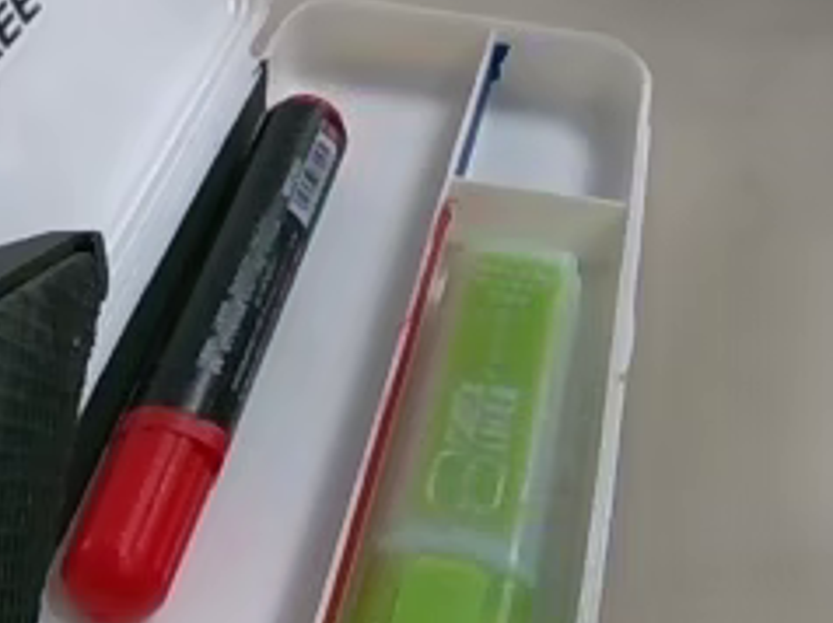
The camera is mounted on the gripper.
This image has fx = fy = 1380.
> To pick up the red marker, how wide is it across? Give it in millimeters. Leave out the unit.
16
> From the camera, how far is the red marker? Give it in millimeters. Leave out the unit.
213
